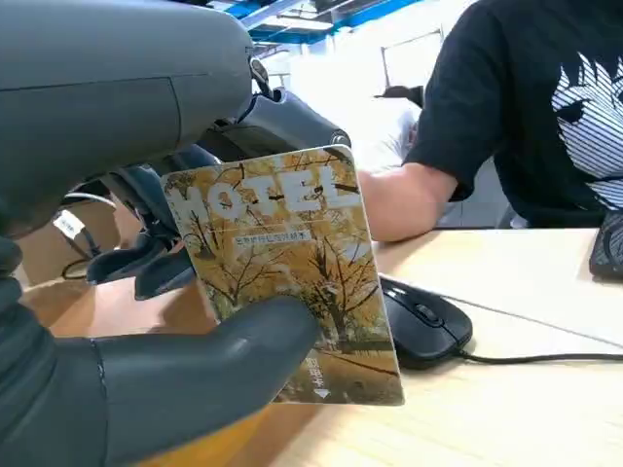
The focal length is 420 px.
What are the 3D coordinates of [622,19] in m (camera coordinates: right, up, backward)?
(0.391, 0.269, -0.517)

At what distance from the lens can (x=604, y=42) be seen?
516 millimetres

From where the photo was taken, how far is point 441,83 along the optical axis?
1.824ft

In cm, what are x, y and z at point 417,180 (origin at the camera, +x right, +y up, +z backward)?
(13.0, 6.5, -51.3)

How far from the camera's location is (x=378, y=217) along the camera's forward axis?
0.465 m

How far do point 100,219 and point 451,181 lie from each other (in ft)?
2.007

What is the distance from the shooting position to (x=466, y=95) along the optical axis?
53.9 centimetres

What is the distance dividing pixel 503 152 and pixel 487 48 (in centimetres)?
14.6

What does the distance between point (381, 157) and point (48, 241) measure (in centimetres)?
151.5

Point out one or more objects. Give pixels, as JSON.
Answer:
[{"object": "yellow autumn-tree plastic card", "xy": [284, 264]}]

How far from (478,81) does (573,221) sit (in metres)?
0.229

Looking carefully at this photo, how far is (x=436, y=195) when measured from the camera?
20.49 inches

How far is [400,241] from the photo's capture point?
480 mm

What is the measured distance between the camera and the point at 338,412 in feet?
0.665

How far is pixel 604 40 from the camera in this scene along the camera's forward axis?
1.695 ft
